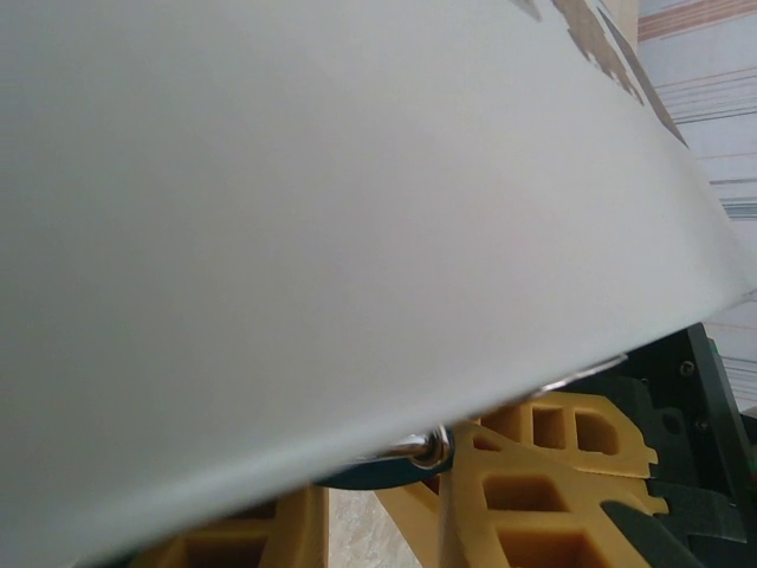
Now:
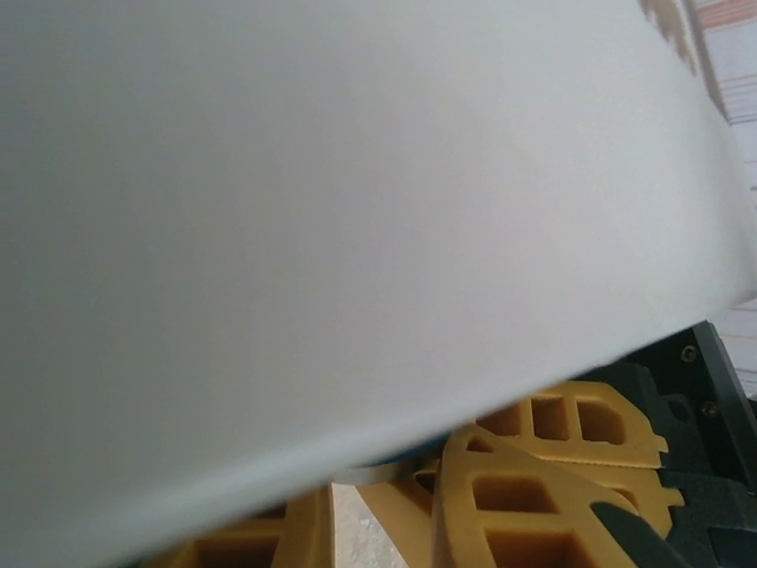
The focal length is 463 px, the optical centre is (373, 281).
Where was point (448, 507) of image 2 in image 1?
on the gripper
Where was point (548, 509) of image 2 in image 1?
on the gripper
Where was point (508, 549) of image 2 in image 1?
on the gripper
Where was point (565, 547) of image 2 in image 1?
on the gripper
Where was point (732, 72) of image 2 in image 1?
[715, 69]
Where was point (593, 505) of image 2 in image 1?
on the gripper
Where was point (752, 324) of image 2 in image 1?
[735, 313]
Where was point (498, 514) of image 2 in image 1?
on the gripper
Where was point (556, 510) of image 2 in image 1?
on the gripper
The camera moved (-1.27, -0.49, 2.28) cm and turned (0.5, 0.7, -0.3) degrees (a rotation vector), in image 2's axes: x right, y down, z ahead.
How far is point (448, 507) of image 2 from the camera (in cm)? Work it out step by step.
Match in image 1: it moves with the camera, so can't triangulate
Depth by eye ≈ 6.3 cm
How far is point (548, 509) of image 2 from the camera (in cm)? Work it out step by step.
Match in image 1: it moves with the camera, so can't triangulate
Depth by eye ≈ 6.6 cm
